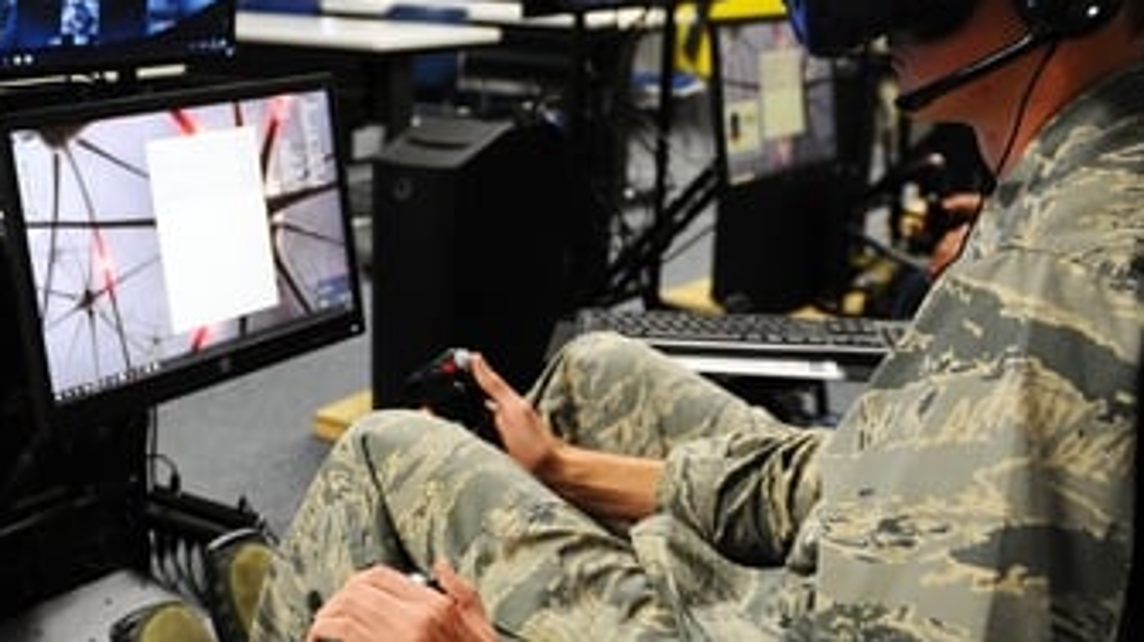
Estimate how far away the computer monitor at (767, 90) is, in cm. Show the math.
Opposite edges: (774, 16), (774, 174)
Physical size ~ 35.3 cm
Size in the image = 174 - 16 = 158 px
Focal length ~ 1440 px
Depth = focal length * physical size / size in the image = 1440 * 35.3 / 158 = 321.7 cm
